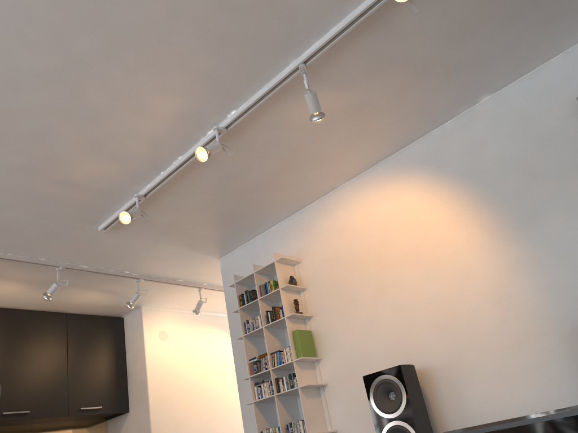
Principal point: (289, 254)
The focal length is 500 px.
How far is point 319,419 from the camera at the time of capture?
3.52 m

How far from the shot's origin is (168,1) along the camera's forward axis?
2.10 m

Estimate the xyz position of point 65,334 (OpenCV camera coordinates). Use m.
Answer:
(-2.29, 0.82, 5.11)

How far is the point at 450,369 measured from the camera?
3014mm

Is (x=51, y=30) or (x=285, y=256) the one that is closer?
(x=51, y=30)

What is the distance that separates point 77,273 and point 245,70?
272 cm

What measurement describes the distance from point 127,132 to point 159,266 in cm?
197

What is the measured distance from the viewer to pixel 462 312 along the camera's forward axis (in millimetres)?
3024

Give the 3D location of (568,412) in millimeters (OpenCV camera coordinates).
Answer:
(1338, 763, 2393)

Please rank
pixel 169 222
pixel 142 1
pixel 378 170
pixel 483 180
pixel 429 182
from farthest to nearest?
1. pixel 169 222
2. pixel 378 170
3. pixel 429 182
4. pixel 483 180
5. pixel 142 1

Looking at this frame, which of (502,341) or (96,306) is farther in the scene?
(96,306)

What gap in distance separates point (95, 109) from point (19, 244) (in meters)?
1.67

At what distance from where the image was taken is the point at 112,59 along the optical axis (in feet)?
7.63

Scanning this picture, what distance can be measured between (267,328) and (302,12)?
2.31 meters

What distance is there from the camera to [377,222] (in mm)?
3548

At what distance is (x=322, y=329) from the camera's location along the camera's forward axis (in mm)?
3728

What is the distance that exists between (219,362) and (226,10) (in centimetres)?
447

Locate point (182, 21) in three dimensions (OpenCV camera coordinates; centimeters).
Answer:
(-47, -103, 220)

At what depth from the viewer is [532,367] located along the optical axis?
2.71m

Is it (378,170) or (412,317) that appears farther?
(378,170)

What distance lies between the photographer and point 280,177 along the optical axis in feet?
11.7

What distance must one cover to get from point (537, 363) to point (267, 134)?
2.02m

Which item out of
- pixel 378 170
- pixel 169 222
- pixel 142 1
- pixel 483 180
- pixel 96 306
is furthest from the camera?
pixel 96 306
